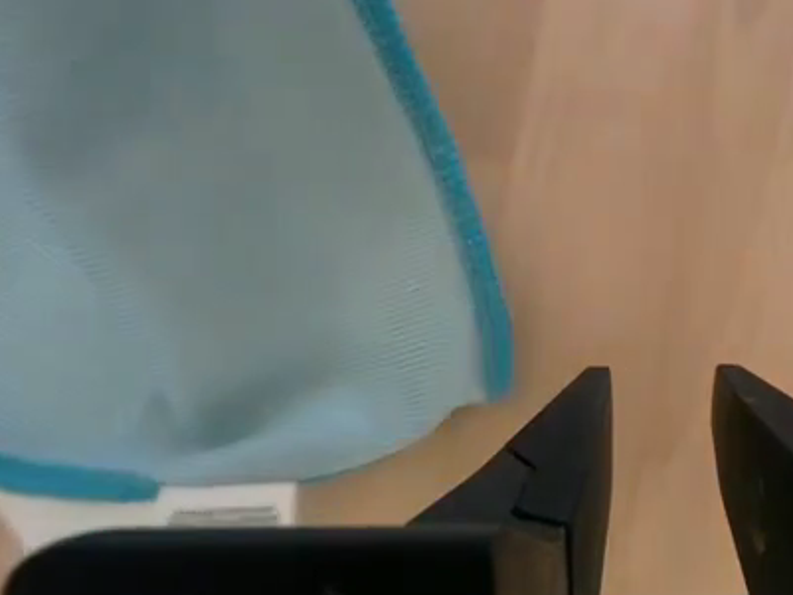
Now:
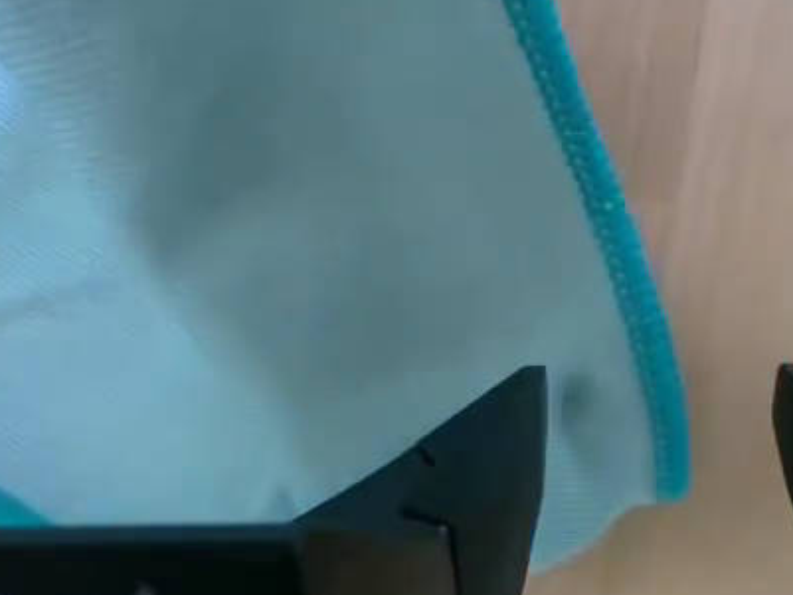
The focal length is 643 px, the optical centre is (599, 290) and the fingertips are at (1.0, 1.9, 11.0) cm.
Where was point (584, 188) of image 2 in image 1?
[431, 162]
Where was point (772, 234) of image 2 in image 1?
[590, 198]
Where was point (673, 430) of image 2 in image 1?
[503, 351]
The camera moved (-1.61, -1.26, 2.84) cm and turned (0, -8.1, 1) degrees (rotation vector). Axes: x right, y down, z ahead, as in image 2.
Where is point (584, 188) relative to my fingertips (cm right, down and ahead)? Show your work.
Same point in image 1: (431, 162)
Lens distortion: small
Corrected for the turn = (431, 162) rotated by (0, 8.1, -1) degrees = (523, 167)
Shift in x = 523 - 584 = -61 px
Pixels from centre = 523 - 599 = -76 px
Depth = (focal length * move right - pixels from centre * move ahead) / shift = (643 * (-1.61) - (-76) * 2.84) / (-61) = (-1035.23 - (-215.84)) / (-61) = -819.39 / (-61) = 13.4 cm
Right of the camera = (x - centre x) * depth / focal length = (584 - 599) * 13.4 / 643 = -0.3 cm
Down from the camera = (y - centre y) * depth / focal length = (188 - 290) * 13.4 / 643 = -2.1 cm
Offset = (right, down, depth) - fingertips = (-0.3, -2.1, 13.4) - (1.0, 1.9, 11.0) = (-1.3, -4.0, 2.4) cm
Is that point where the fingertips would close? no
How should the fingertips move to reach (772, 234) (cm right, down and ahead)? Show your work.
Same point in image 1: (590, 198)
Lens distortion: small
Corrected for the turn = (590, 198) rotated by (0, 8.1, -1) degrees = (680, 197)
Shift in x = 680 - 772 = -92 px
Pixels from centre = 680 - 599 = 81 px
Depth = (focal length * move right - pixels from centre * move ahead) / shift = (643 * (-1.61) - 81 * 2.84) / (-92) = (-1035.23 - 230.04) / (-92) = -1265.27 / (-92) = 13.8 cm
Right of the camera = (x - centre x) * depth / focal length = (772 - 599) * 13.8 / 643 = 3.7 cm
Down from the camera = (y - centre y) * depth / focal length = (234 - 290) * 13.8 / 643 = -1.2 cm
Offset = (right, down, depth) - fingertips = (3.7, -1.2, 13.8) - (1.0, 1.9, 11.0) = (2.7, -3.1, 2.8) cm
Is that point where the fingertips would close? no
